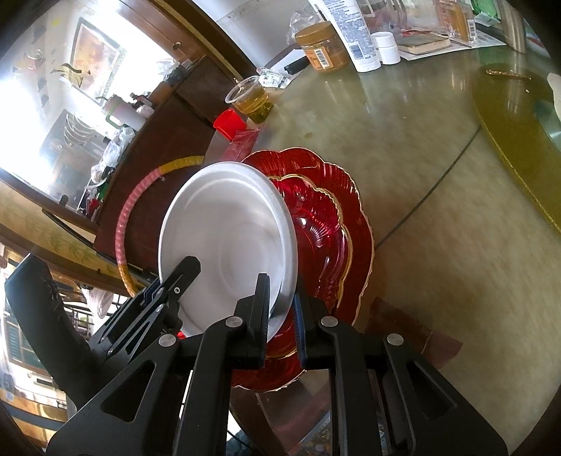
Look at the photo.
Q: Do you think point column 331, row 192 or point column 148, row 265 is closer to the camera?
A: Point column 331, row 192
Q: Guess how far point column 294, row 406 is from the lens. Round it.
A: 6 in
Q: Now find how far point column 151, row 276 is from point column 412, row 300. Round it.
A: 42 in
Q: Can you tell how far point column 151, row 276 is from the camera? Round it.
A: 35 in
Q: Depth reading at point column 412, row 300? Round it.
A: 6 in
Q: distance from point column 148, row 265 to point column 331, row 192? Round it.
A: 40 in
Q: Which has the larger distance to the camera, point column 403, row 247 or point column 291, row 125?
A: Point column 291, row 125
